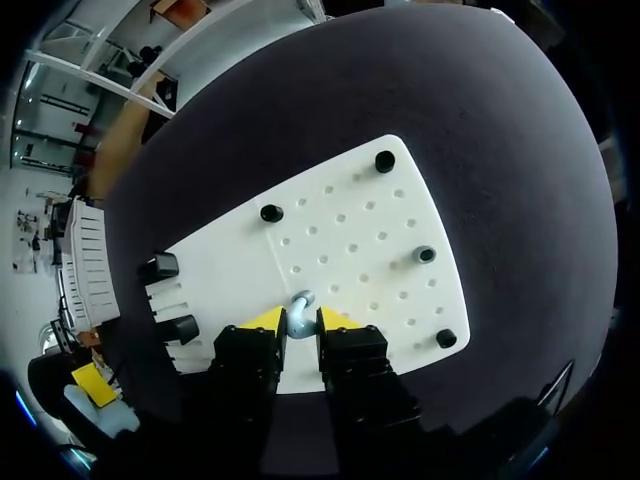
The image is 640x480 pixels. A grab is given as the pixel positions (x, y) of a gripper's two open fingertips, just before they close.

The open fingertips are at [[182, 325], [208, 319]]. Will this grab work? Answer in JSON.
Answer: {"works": true}

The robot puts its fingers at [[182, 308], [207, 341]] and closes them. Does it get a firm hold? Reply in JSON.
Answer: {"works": true}

